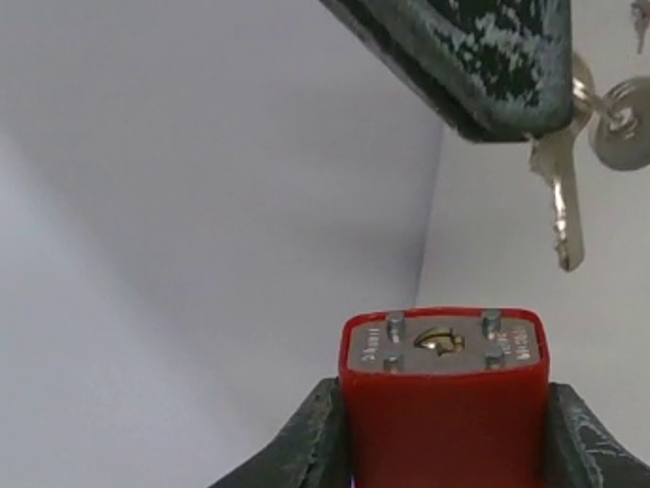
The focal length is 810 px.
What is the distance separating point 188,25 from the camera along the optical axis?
77.7 cm

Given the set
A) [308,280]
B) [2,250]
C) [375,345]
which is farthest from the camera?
[308,280]

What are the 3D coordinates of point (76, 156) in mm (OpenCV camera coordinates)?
(-202, -71, 728)

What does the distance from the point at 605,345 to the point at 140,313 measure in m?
0.397

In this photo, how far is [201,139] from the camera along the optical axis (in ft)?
2.531

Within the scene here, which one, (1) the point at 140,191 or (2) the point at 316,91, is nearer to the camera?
(1) the point at 140,191

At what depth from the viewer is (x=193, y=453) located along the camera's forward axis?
0.738 meters

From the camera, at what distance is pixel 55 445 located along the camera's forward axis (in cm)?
69.7

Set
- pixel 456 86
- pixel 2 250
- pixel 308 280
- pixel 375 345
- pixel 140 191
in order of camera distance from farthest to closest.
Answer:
1. pixel 308 280
2. pixel 140 191
3. pixel 2 250
4. pixel 375 345
5. pixel 456 86

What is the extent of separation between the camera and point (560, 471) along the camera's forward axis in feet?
0.344

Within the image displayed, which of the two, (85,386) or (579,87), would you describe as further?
(85,386)

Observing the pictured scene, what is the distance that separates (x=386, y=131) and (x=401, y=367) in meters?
0.737

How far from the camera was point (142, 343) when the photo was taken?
732mm

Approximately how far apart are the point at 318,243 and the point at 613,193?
30.8 centimetres

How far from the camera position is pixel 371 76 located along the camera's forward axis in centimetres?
84.6

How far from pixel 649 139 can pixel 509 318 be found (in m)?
0.037

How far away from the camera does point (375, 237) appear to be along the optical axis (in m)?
0.830

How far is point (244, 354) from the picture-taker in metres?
0.766

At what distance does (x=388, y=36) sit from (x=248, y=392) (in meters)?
0.676

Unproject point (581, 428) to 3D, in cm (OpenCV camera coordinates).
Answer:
(3.7, 2.6, 11.1)

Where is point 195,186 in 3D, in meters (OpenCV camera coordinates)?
(-0.112, -0.050, 0.765)

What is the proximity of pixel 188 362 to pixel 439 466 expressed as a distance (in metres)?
0.635

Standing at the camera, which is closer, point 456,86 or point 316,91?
point 456,86
